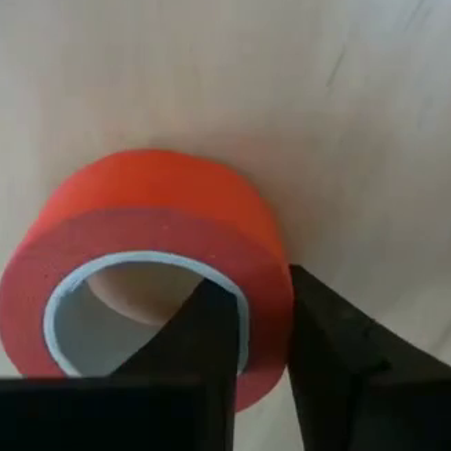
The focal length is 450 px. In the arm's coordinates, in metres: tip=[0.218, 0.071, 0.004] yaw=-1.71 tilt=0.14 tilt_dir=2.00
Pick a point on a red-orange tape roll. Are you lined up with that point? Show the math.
Red-orange tape roll: at (142, 275)
Where the gripper would land: (260, 284)
Gap right in the image ≈ -0.028 m
Gap up in the image ≈ 0.004 m
Image right, in the arm's axes = (cos(yaw), sin(yaw)) = (cos(-1.71), sin(-1.71)) = (-0.139, -0.990)
Image up, in the arm's axes = (-sin(yaw), cos(yaw)) = (0.990, -0.139)
Move = gap right × image right + gap up × image up = -0.028 × (-0.139, -0.990) + 0.004 × (0.990, -0.139) = (0.008, 0.027) m
New position = tip + move = (0.218, 0.071) + (0.008, 0.027) = (0.226, 0.098) m
Length of the move = √(0.008² + 0.027²) = 0.028 m
Lined up (within 0.02 m)? 0.028 ≥ 0.02, so no
